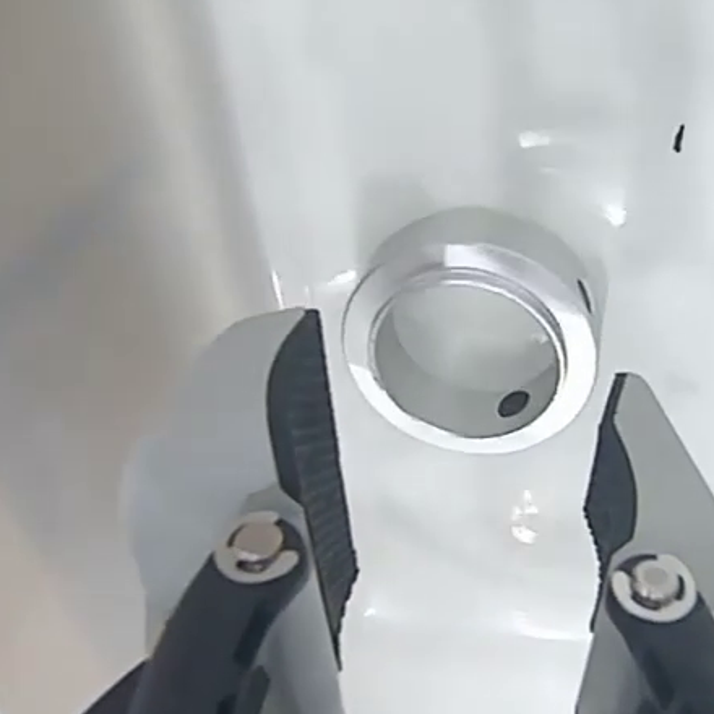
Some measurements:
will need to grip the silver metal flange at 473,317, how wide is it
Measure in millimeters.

48 millimeters

